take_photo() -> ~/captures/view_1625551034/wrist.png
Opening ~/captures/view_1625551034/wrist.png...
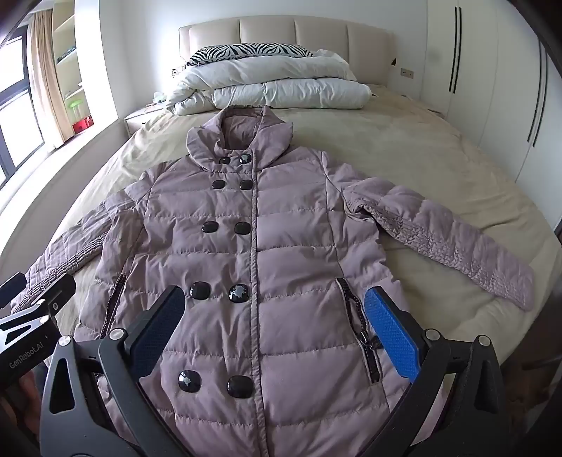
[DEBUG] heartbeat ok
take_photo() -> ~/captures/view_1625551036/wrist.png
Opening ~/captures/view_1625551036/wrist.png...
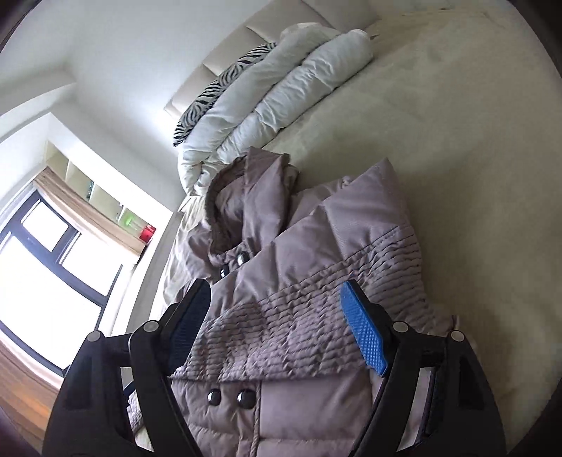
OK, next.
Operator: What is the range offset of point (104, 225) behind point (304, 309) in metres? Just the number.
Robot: 1.662
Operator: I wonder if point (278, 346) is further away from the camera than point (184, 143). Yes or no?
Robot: no
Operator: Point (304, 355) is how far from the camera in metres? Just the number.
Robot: 0.145
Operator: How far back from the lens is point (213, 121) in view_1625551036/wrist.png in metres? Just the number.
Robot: 0.725
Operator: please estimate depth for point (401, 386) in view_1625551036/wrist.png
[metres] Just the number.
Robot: 0.045
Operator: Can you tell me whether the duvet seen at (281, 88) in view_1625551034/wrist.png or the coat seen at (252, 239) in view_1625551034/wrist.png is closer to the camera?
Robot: coat
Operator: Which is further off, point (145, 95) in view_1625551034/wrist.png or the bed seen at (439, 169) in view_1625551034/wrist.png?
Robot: point (145, 95) in view_1625551034/wrist.png
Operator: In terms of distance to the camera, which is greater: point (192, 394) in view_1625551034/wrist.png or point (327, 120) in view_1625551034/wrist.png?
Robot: point (327, 120) in view_1625551034/wrist.png
